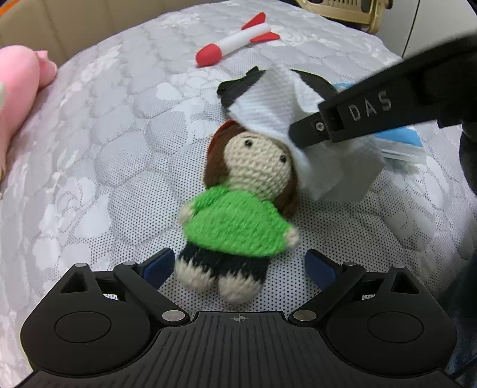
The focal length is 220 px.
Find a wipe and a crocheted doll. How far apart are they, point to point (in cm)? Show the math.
Wipe: at (340, 171), depth: about 13.3 cm
Crocheted doll: at (234, 225), depth: about 12.2 cm
Offset across the image: about 7.5 cm
Depth offset = 13.3 - 12.2 = 1.1 cm
Straight-line distance = sqrt(offset across the image^2 + depth offset^2) = sqrt(7.5^2 + 1.1^2) = 7.6 cm
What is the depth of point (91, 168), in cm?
21.2
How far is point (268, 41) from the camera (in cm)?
32.5
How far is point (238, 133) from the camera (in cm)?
14.8
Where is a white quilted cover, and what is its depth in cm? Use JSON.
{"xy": [106, 158], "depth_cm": 21.7}
